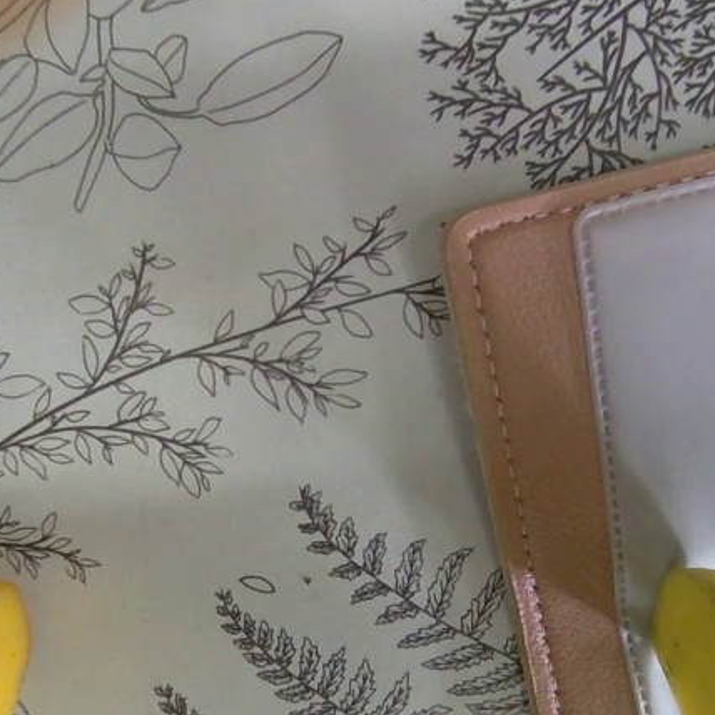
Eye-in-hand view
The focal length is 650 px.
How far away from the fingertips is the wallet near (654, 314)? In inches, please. It's 2.3 in.
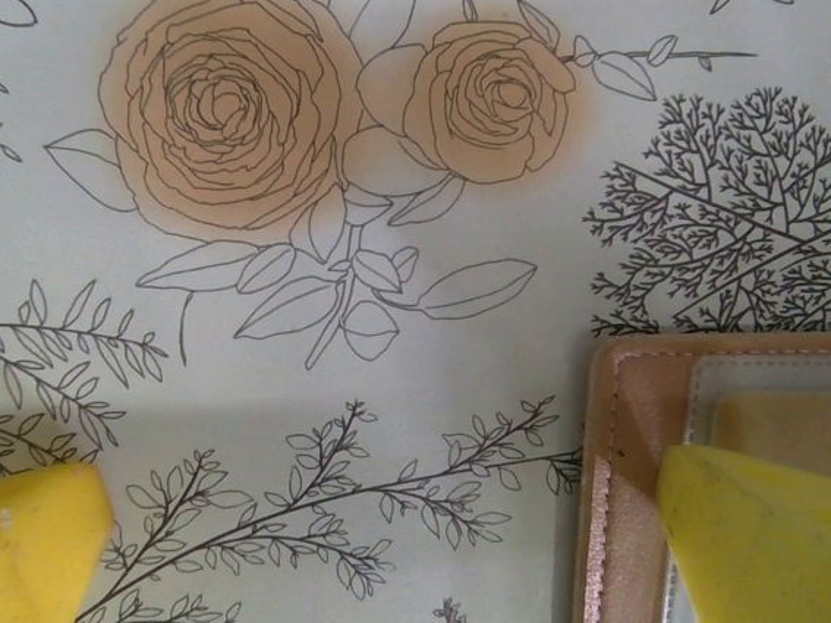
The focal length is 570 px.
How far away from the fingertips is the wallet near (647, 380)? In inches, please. It's 1.9 in.
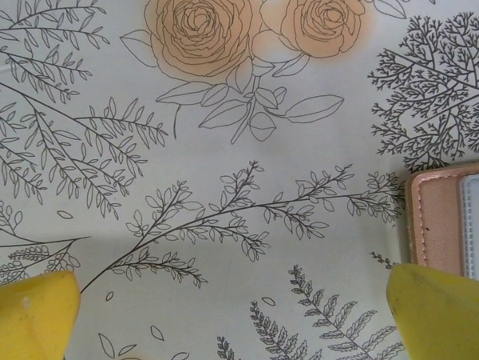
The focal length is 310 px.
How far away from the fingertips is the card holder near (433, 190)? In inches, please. It's 3.0 in.
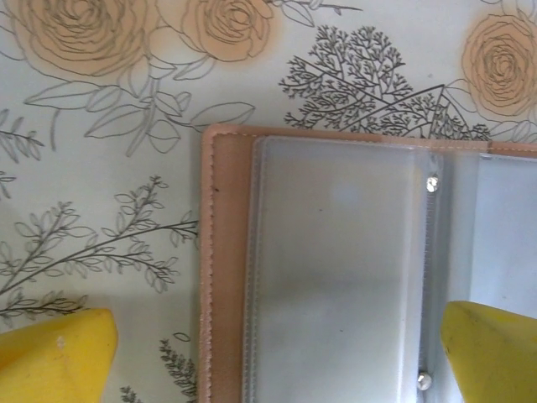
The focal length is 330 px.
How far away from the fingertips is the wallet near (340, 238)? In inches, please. It's 1.3 in.
